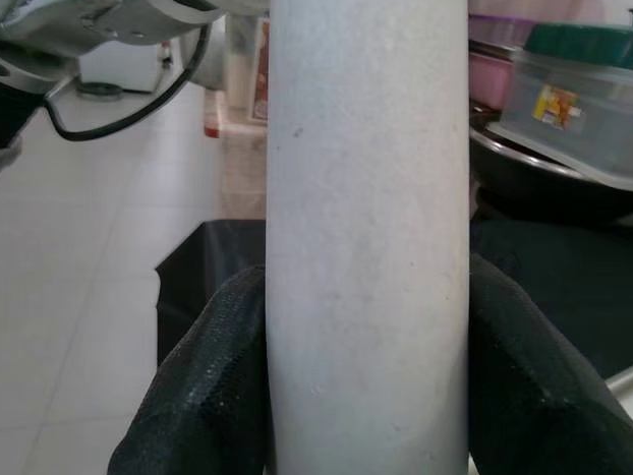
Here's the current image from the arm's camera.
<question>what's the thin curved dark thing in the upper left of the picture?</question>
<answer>it's a black cable.</answer>
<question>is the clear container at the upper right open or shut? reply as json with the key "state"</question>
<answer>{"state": "shut"}</answer>
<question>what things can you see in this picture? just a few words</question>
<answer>white cylinder, dark gripper fingers, plastic containers, black cable, tiled floor</answer>
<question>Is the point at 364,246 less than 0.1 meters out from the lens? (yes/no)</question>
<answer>Yes.</answer>
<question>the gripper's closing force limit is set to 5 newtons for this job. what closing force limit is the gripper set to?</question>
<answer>the closing force limit is 5 newtons.</answer>
